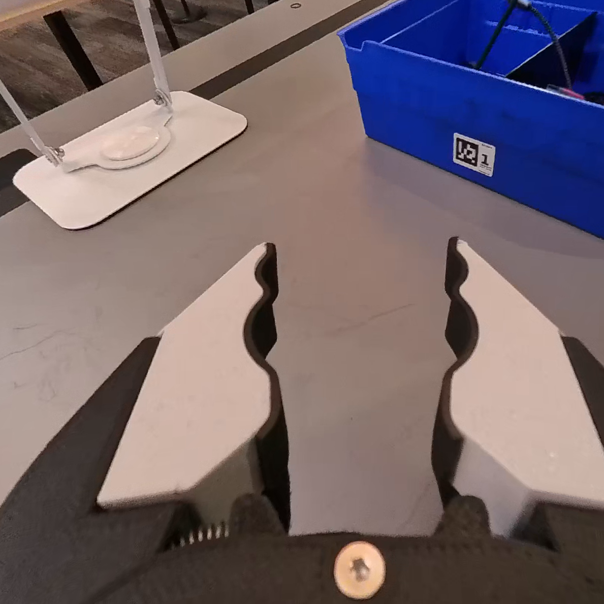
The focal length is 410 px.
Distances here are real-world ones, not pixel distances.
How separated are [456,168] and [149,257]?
11.17 inches

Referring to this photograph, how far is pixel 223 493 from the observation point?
0.069 m

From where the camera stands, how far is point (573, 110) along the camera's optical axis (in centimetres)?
23.0

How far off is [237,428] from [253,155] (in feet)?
1.355

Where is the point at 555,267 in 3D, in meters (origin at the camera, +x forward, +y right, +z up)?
(0.278, 0.190, 0.026)

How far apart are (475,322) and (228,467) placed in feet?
0.196

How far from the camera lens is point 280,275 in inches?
13.11

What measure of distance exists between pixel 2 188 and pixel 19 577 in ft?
1.782

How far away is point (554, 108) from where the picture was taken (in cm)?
23.9

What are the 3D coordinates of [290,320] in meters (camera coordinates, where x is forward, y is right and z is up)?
(0.304, -0.006, -0.013)

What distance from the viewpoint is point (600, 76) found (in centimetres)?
36.2

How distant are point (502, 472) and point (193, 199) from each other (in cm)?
40.0

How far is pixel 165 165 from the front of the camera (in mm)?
456

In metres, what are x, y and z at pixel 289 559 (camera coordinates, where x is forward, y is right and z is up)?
(0.052, -0.001, -0.031)

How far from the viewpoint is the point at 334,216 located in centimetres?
36.2

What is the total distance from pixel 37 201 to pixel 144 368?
450mm

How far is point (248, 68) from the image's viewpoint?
0.575 meters

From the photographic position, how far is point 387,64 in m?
0.326
